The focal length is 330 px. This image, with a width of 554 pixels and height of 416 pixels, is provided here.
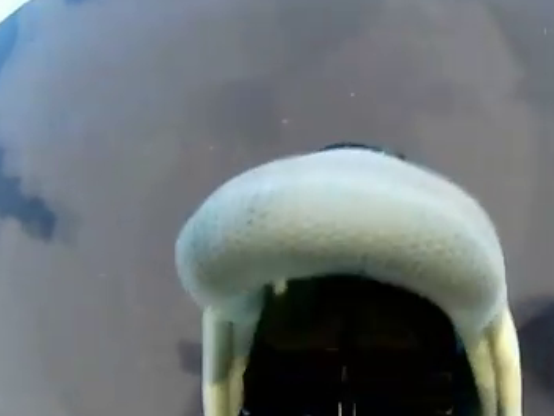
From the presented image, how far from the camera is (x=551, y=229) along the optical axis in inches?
4.86

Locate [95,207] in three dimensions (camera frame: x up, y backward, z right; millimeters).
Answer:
(-1, -181, -111)

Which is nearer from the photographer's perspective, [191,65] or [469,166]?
[469,166]

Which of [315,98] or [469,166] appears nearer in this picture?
[469,166]

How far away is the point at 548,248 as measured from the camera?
0.122 m

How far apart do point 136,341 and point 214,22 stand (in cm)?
19.3

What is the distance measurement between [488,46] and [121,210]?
23.2 cm

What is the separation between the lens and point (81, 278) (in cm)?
17.4

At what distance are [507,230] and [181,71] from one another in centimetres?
20.0

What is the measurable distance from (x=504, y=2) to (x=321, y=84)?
5.72 inches

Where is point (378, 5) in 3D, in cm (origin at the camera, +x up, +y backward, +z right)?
(12.3, -16.9, 5.7)

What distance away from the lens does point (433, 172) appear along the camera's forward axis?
14.2 cm

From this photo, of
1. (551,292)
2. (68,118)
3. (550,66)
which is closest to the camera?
(551,292)

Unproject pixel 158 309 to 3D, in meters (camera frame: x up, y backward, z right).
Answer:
(-0.052, -0.160, -0.063)

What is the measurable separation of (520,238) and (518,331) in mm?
46

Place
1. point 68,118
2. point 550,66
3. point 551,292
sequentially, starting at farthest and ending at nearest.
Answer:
point 68,118, point 550,66, point 551,292

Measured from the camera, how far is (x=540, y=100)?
0.447ft

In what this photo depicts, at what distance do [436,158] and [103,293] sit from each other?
0.634ft

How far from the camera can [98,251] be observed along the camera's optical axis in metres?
0.174

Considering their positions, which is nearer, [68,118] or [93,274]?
[93,274]

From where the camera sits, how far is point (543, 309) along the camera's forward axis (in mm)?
117

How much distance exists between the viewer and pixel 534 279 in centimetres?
12.2

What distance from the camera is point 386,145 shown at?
150 mm
